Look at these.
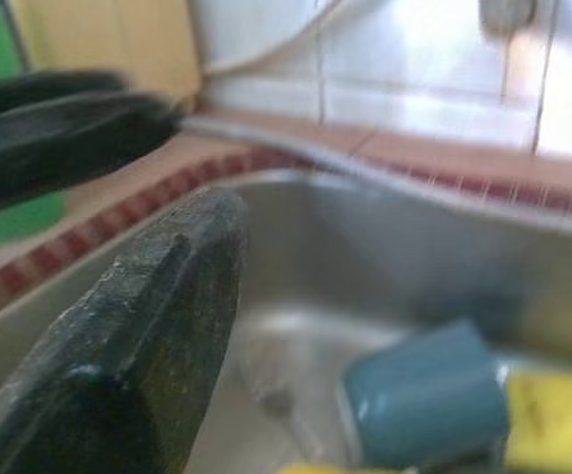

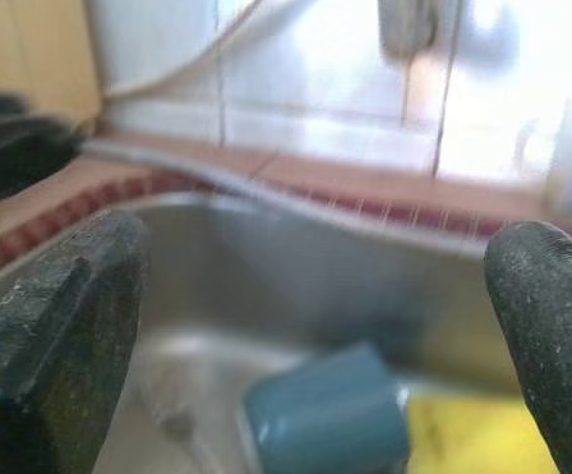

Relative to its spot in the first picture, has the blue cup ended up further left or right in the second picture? left
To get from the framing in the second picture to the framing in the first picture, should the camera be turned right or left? left
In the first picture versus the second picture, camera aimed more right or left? left
